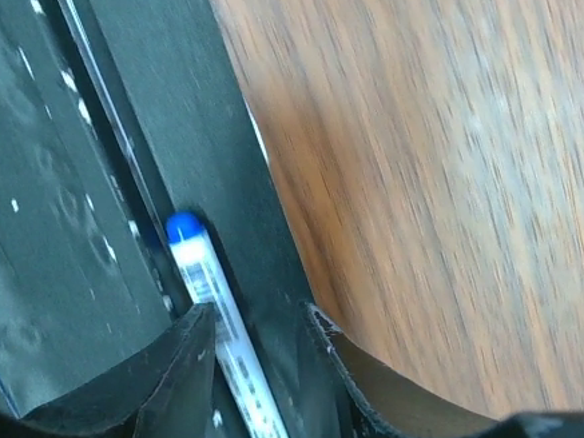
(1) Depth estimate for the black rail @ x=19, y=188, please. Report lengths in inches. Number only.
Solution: 5.2
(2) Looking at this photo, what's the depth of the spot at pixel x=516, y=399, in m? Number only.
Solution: 0.142
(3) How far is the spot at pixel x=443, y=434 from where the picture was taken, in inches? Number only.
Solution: 2.6
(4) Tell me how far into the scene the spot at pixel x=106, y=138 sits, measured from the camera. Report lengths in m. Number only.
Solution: 0.130
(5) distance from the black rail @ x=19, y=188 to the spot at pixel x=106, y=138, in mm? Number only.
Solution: 28
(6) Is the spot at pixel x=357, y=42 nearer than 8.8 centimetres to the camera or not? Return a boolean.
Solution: False
